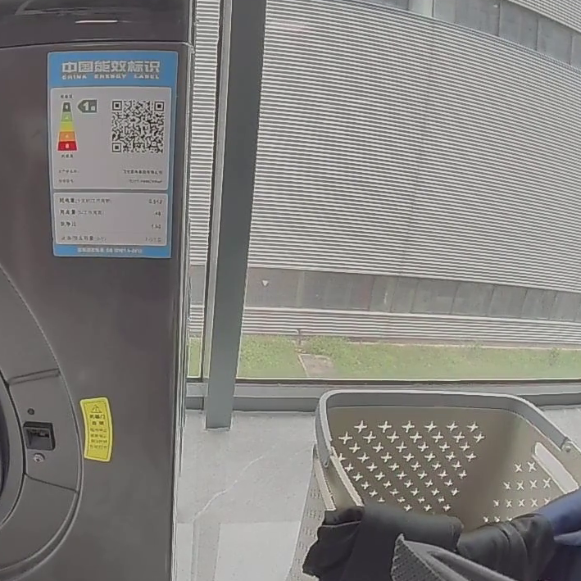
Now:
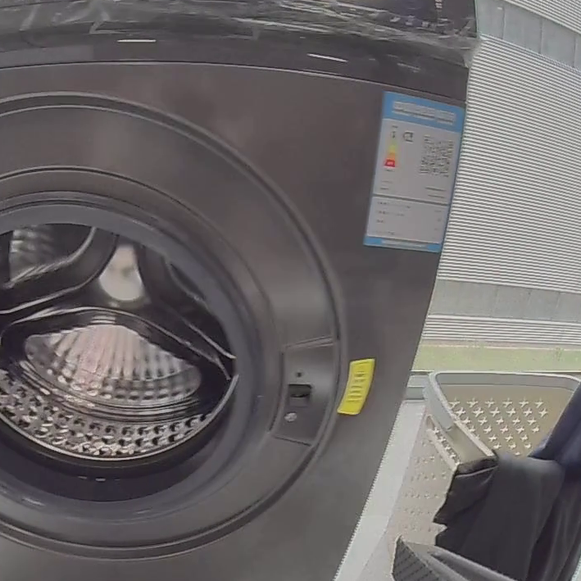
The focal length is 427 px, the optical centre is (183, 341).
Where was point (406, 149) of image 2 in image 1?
[89, 123]
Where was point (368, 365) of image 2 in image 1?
[102, 404]
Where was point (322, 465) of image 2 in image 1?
[93, 513]
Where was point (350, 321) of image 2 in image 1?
[62, 352]
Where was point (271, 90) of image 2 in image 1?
out of view
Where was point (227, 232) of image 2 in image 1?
out of view
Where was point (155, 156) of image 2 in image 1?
out of view
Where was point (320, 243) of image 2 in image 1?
[1, 258]
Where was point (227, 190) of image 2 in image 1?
out of view
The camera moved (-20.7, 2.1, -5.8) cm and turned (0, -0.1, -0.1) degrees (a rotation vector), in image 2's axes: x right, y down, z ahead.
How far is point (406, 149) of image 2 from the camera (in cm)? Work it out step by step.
Same point in image 1: (89, 123)
Lens distortion: too large to triangulate
Estimated depth: about 26.5 cm
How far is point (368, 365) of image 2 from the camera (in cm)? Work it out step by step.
Same point in image 1: (102, 404)
Lens distortion: too large to triangulate
Estimated depth: about 34.0 cm
